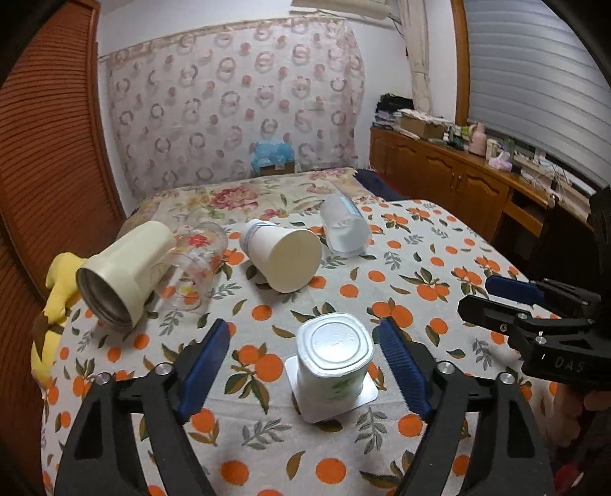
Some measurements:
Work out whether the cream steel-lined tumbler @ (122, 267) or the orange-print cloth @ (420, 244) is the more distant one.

the orange-print cloth

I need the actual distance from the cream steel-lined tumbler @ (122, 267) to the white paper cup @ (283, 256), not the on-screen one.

0.17 m

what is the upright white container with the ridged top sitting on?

a small white square

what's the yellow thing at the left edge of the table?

it looks like a yellow plush toy.

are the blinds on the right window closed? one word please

yes

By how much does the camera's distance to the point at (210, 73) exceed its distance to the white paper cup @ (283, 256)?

1.15 m

